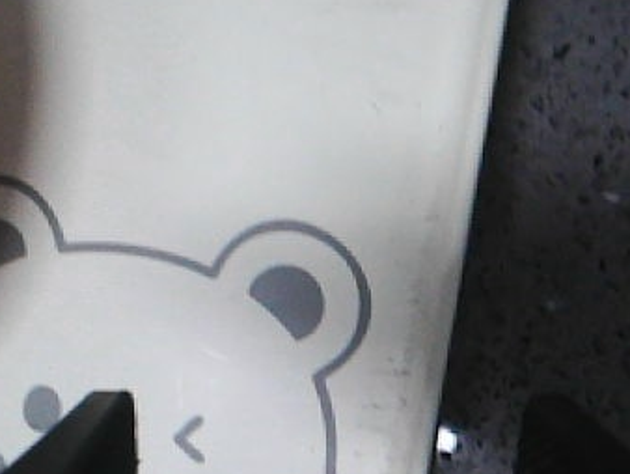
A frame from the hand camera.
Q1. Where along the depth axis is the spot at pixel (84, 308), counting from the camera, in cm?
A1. 20.9 cm.

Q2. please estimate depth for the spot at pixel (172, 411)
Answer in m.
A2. 0.205 m.

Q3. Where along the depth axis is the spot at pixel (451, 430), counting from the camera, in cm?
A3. 19.0 cm.

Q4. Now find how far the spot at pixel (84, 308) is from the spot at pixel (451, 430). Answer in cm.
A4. 8.5 cm.

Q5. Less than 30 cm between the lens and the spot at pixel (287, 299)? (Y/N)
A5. Y.

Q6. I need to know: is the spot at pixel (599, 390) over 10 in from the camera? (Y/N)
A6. N.

